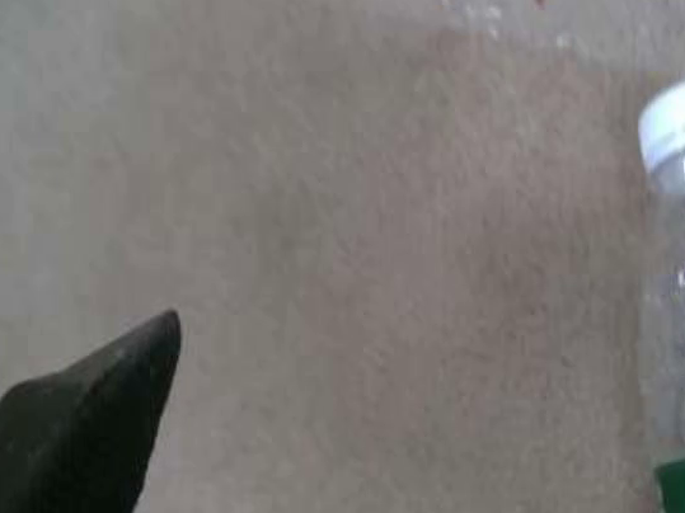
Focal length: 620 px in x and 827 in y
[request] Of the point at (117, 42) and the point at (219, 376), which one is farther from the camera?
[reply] the point at (117, 42)
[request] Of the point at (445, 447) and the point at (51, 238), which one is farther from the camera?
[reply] the point at (51, 238)
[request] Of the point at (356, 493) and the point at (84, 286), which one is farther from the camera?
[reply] the point at (84, 286)
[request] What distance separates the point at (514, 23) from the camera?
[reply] 23.6 cm
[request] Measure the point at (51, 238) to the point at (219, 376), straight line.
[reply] 9.1 cm
